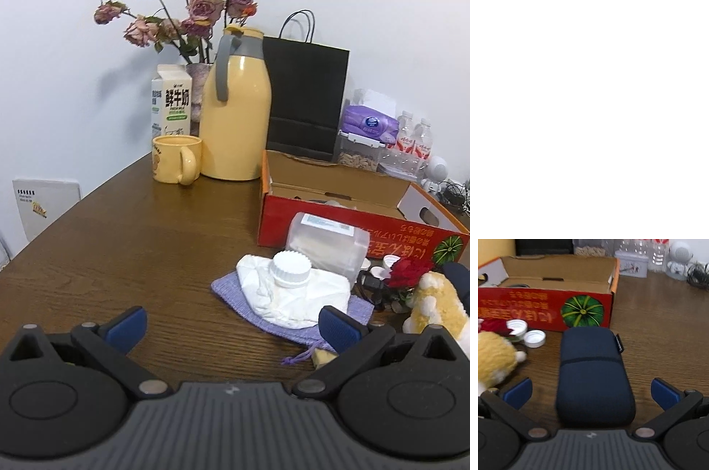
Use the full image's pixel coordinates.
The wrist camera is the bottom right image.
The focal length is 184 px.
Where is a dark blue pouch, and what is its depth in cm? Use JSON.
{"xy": [593, 370], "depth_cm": 17.9}
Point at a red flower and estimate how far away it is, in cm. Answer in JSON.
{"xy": [496, 327], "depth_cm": 19.8}
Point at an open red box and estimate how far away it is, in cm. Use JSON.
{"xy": [533, 308], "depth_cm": 25.2}
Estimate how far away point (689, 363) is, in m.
0.23
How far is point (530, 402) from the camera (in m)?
0.17
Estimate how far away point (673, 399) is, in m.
0.10
